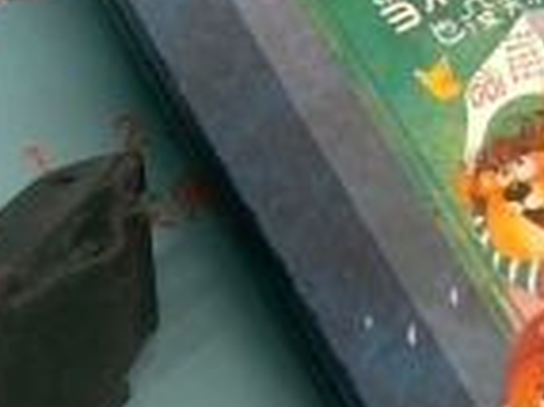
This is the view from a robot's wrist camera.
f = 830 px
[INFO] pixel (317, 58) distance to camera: 112 millimetres
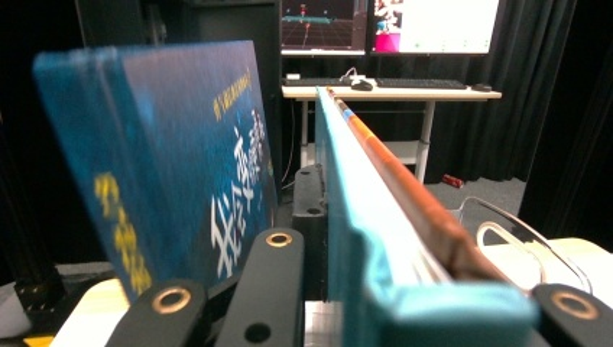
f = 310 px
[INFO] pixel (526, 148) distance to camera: 2337 millimetres
